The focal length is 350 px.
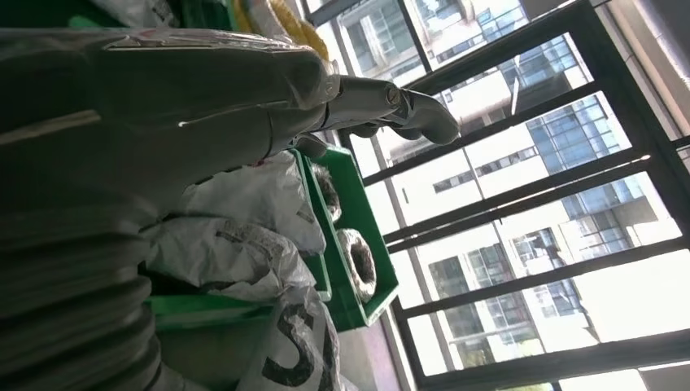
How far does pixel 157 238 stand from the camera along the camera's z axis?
1.185ft
